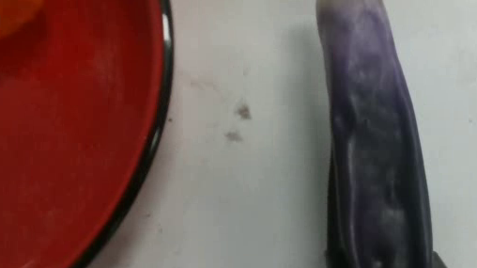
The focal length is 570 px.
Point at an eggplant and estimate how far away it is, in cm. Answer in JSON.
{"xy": [383, 208], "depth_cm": 16.2}
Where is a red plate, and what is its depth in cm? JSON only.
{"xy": [80, 82], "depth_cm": 25.3}
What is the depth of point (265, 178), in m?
0.24
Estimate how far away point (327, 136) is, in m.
0.24
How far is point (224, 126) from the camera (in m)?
0.25
